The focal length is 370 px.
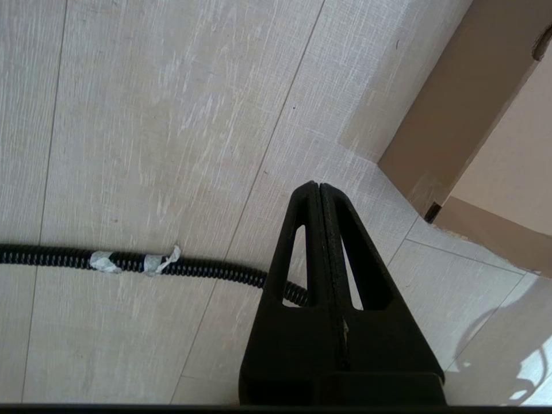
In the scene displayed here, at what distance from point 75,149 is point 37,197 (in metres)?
0.07

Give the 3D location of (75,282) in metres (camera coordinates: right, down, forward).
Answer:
(-0.241, 0.091, 0.453)

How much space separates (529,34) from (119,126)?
35.6cm

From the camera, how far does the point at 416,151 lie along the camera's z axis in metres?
0.35

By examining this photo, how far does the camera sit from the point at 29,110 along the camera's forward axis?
0.36 metres

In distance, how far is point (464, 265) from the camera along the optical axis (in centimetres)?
48.7

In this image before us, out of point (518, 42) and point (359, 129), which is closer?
point (518, 42)

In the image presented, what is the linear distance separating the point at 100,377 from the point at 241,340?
210 mm

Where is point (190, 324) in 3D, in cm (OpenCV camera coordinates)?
(-11.3, 15.5, 49.7)

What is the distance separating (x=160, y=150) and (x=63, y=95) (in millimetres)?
98

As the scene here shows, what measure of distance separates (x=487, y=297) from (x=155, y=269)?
0.45 metres

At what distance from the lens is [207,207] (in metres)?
0.42

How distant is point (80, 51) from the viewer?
340mm

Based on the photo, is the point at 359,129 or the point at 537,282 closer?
the point at 359,129

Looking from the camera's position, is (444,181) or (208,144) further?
(208,144)

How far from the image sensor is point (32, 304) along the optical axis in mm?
464

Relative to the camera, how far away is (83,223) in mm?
418

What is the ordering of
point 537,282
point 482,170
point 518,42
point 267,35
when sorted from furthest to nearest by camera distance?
point 537,282
point 482,170
point 267,35
point 518,42

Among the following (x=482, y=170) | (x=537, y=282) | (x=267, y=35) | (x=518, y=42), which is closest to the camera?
(x=518, y=42)

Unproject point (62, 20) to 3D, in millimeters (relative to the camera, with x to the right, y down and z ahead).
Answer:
(-184, -160, 328)

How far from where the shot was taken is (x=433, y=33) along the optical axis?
35.3cm

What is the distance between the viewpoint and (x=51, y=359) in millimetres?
509

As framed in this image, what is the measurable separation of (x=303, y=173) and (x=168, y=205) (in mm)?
152
